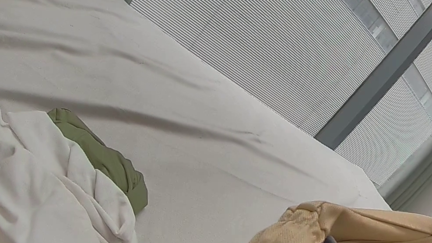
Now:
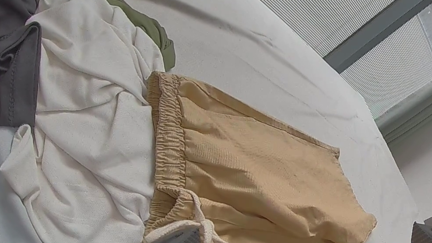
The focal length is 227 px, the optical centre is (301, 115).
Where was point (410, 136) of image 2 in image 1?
[419, 197]
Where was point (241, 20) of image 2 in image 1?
[224, 120]
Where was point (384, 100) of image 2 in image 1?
[385, 166]
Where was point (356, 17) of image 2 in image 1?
[342, 90]
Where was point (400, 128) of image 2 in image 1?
[406, 191]
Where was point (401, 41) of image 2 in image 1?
[390, 105]
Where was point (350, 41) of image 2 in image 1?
[340, 114]
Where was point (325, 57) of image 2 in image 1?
[318, 134]
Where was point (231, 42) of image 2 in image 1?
[213, 152]
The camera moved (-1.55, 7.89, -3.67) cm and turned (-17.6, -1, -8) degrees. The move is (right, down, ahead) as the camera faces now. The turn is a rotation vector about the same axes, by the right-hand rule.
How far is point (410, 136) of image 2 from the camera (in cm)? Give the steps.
In image 1: (419, 197)
Lens distortion: too large to triangulate
Depth by eye ≈ 204.1 cm
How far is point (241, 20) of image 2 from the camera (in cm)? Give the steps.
In image 1: (224, 120)
Lens distortion: too large to triangulate
Depth by eye ≈ 63.1 cm
